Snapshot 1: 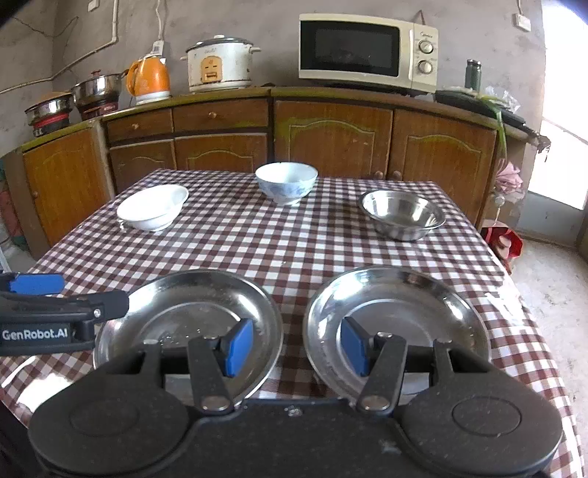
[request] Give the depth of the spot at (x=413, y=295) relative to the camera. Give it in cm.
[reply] 33.0 cm.
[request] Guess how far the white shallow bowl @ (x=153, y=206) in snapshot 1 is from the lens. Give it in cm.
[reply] 52.0 cm.
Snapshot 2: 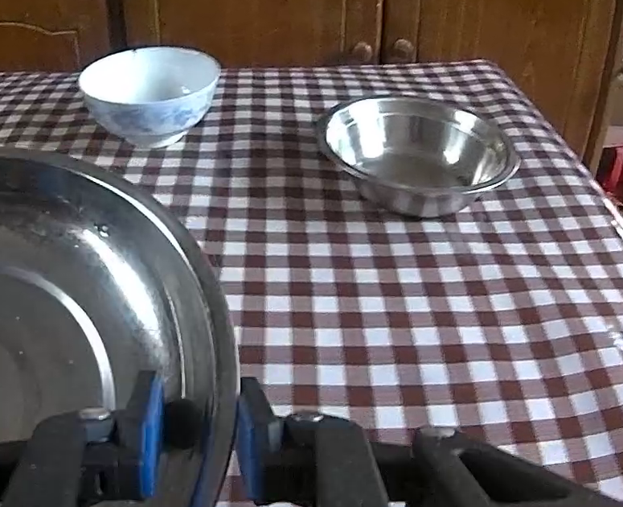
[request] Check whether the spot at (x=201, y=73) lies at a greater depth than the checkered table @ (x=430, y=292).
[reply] Yes.
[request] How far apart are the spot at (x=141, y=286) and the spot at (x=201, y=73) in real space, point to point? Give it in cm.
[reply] 41.1 cm.
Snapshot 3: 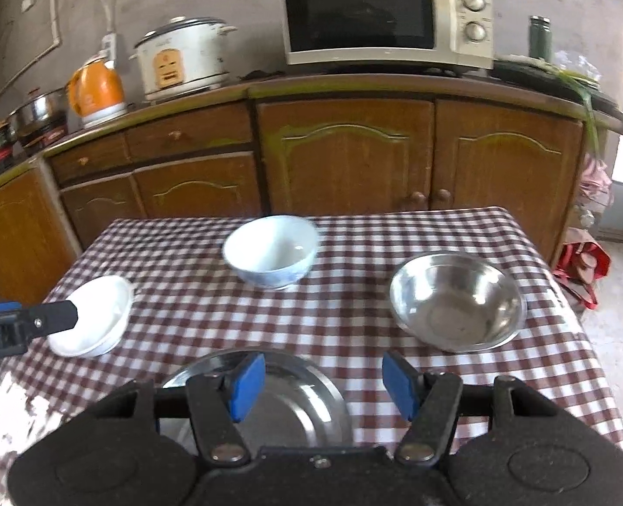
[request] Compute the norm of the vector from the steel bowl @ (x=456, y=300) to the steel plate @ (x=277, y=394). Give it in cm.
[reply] 24.7 cm.
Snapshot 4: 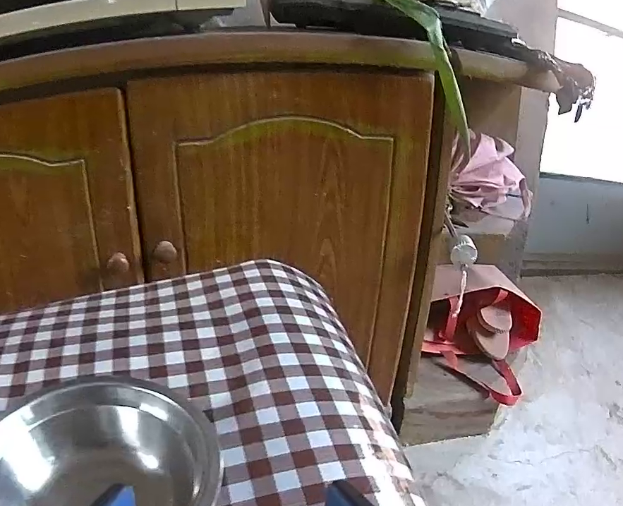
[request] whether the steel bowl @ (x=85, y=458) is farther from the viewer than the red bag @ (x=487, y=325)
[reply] No.
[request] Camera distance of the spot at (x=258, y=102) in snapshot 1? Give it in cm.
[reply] 77.5 cm.
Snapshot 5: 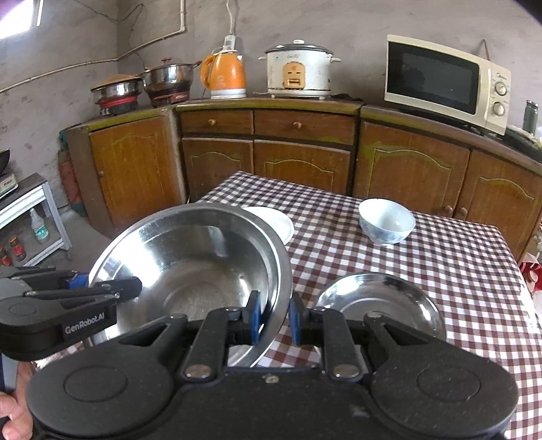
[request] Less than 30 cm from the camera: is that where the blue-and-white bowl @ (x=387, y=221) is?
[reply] No.
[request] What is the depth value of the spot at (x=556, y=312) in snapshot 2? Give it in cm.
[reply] 38.5 cm.
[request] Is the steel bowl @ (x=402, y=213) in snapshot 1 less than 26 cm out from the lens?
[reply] No.
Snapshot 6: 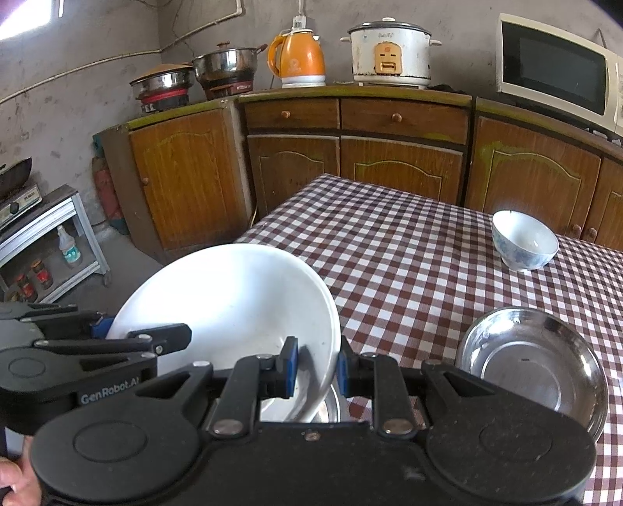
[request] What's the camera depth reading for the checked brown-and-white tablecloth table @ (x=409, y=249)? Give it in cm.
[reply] 46.1 cm.
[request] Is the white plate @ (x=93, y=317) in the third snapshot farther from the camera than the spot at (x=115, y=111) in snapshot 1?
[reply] No.
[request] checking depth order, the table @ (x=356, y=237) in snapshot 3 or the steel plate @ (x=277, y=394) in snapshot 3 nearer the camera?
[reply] The steel plate.
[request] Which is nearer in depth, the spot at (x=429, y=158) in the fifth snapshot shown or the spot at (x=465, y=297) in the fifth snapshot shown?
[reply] The spot at (x=465, y=297) in the fifth snapshot shown.
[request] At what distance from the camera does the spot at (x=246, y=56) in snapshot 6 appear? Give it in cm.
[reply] 93.1 cm.
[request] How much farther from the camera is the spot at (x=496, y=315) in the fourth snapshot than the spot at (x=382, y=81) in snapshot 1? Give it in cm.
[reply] 28.0 cm.
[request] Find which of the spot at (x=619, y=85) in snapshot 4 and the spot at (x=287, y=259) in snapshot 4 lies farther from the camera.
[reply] The spot at (x=619, y=85) in snapshot 4.
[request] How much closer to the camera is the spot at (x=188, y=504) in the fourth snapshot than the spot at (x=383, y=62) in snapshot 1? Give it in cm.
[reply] 41.6 cm.
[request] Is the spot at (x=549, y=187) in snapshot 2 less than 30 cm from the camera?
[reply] No.
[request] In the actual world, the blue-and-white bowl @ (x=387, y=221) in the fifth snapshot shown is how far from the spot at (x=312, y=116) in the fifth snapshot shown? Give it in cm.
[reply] 44.8 cm.
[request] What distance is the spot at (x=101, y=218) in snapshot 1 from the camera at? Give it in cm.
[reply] 51.5 cm.
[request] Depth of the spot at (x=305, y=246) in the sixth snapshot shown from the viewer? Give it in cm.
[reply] 48.5 cm.
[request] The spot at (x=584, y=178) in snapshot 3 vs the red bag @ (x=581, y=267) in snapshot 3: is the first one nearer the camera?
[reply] Yes.
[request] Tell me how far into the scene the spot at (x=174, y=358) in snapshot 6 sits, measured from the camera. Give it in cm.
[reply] 16.6 cm.
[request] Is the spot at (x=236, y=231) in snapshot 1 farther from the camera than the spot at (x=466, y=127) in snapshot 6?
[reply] No.
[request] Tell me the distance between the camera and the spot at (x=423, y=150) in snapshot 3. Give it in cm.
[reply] 62.9 cm.
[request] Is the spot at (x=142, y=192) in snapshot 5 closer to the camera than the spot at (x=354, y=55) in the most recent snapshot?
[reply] No.
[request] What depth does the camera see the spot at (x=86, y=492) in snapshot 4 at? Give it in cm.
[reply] 29.4 cm.
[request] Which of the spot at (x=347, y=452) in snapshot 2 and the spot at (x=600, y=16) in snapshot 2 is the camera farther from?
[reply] The spot at (x=600, y=16) in snapshot 2.
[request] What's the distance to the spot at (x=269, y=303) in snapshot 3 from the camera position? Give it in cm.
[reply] 42.5 cm.
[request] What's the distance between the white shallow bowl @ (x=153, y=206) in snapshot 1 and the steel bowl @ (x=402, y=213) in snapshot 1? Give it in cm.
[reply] 51.8 cm.
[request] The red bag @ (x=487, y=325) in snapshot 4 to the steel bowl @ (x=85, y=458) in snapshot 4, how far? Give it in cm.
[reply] 84.2 cm.
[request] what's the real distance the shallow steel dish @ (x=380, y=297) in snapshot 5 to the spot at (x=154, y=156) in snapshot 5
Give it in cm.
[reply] 106.5 cm.
